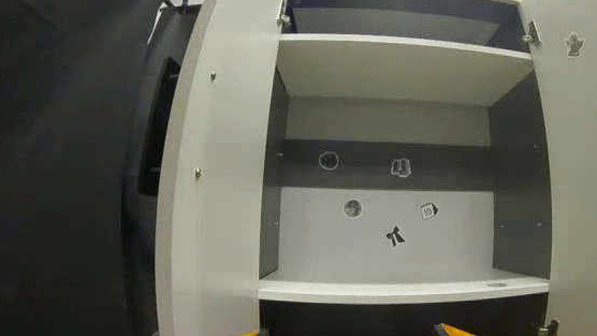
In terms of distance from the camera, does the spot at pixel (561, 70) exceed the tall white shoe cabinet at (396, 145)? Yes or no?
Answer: No.
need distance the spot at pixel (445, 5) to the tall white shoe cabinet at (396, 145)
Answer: The distance of the spot at pixel (445, 5) from the tall white shoe cabinet at (396, 145) is about 0.356 m.
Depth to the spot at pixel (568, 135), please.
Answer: The camera is separated from the spot at pixel (568, 135) by 0.377 m.
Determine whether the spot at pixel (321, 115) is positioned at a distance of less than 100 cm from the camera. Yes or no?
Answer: Yes.
